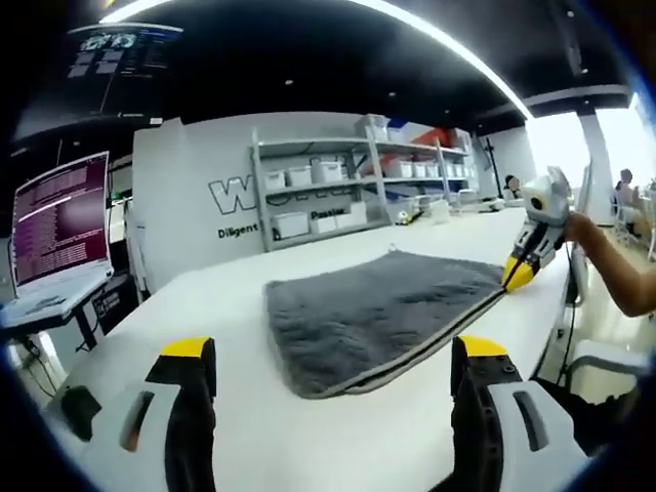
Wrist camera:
[request] Who is nearer to the camera, point (336, 380) or point (449, 90)?
(A) point (336, 380)
(B) point (449, 90)
[reply] A
[request] Distance between point (449, 90) and point (336, 380) please
(A) 4.18 meters
(B) 7.01 meters
[reply] A
[request] Tell me the distance between point (326, 208) and point (321, 251).
(A) 4.34 meters
(B) 2.29 meters
[reply] B
[request] Estimate how far from the lens point (300, 213) is.
(A) 2.58 meters
(B) 1.33 meters
[reply] A
